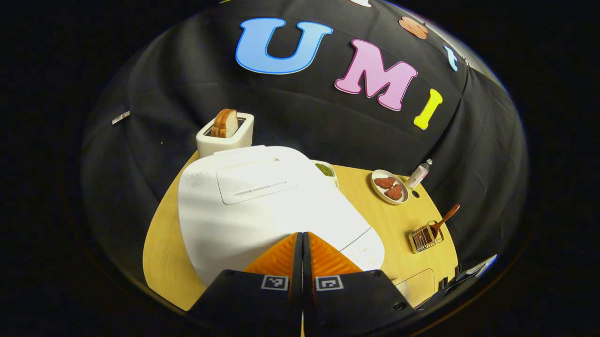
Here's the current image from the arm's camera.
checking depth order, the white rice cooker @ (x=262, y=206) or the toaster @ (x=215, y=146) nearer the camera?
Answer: the white rice cooker
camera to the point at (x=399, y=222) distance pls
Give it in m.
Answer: 0.421 metres
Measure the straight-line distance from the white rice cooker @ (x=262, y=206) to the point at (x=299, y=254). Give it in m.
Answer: 0.090 metres
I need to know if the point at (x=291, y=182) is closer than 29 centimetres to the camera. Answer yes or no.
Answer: yes
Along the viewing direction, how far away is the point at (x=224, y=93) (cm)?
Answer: 40.5 centimetres
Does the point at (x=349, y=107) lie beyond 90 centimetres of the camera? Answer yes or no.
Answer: no
